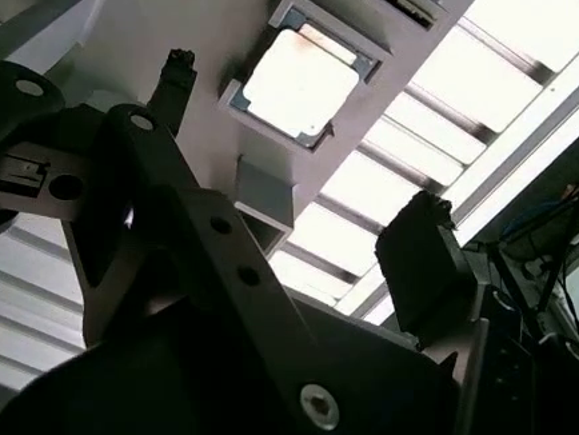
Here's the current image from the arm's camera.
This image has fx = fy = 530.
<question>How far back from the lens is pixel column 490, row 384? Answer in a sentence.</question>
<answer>As far as I can tell, pixel column 490, row 384 is 3.4 inches from the camera.</answer>
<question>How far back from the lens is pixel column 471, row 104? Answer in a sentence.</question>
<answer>As far as I can tell, pixel column 471, row 104 is 10.7 inches from the camera.</answer>
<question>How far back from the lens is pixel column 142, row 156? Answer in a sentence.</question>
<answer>As far as I can tell, pixel column 142, row 156 is 3.8 inches from the camera.</answer>
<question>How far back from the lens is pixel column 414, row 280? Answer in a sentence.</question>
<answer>As far as I can tell, pixel column 414, row 280 is 5.3 inches from the camera.</answer>
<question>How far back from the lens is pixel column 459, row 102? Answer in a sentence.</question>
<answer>As far as I can tell, pixel column 459, row 102 is 10.7 inches from the camera.</answer>
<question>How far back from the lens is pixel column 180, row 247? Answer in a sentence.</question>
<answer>As far as I can tell, pixel column 180, row 247 is 3.3 inches from the camera.</answer>
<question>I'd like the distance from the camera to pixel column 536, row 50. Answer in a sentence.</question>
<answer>The z-distance from the camera to pixel column 536, row 50 is 10.1 inches.</answer>
